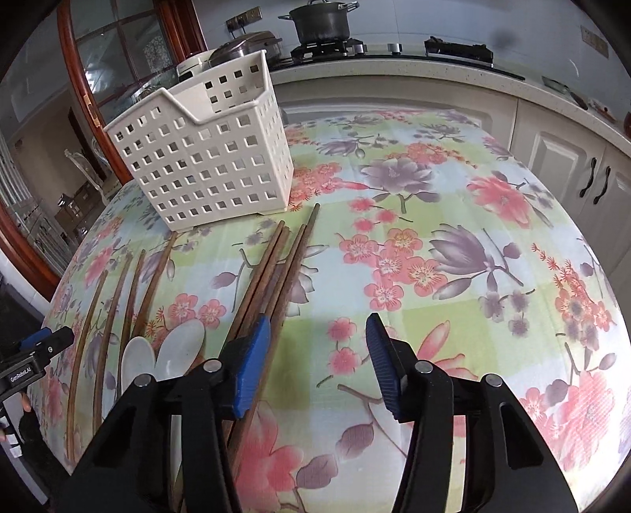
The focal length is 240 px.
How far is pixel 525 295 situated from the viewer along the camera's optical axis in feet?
0.41

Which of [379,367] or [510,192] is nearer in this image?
[379,367]

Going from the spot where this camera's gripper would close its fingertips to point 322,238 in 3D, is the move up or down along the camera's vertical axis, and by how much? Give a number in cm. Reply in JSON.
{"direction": "up", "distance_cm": 5.5}

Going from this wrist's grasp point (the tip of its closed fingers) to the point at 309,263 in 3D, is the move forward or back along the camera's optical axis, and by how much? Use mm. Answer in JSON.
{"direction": "forward", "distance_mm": 52}

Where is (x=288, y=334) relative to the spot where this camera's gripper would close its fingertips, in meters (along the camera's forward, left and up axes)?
(0.019, 0.019, -0.010)

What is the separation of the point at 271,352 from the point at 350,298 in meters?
0.06

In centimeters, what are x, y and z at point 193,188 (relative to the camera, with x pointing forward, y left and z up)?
(19.8, 11.5, 6.7)

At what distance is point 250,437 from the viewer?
10.9 cm

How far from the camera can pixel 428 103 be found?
0.45 meters

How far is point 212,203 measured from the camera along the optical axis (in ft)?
0.70

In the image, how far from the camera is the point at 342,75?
0.48m

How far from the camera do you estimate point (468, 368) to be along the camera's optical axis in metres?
0.11

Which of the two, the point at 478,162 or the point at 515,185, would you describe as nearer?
the point at 515,185

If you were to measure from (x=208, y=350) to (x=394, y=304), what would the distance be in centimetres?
12.9

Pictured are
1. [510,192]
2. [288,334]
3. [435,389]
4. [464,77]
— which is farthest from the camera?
[464,77]

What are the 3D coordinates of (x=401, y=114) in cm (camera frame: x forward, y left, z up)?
(36.5, -15.3, 26.5)

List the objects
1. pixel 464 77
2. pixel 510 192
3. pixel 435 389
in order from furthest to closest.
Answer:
1. pixel 464 77
2. pixel 510 192
3. pixel 435 389

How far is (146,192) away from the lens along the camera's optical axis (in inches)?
7.71

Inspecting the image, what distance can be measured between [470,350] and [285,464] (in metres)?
0.12

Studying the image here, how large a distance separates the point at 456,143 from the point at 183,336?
15.09 inches

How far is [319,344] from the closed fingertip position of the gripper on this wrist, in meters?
0.02

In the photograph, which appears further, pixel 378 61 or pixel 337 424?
pixel 378 61

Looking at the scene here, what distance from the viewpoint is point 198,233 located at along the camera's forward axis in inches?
9.29

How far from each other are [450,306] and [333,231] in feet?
0.35

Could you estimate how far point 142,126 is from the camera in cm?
14.2

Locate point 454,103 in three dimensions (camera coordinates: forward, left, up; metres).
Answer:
(0.412, -0.321, 0.368)

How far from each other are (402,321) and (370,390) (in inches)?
1.81
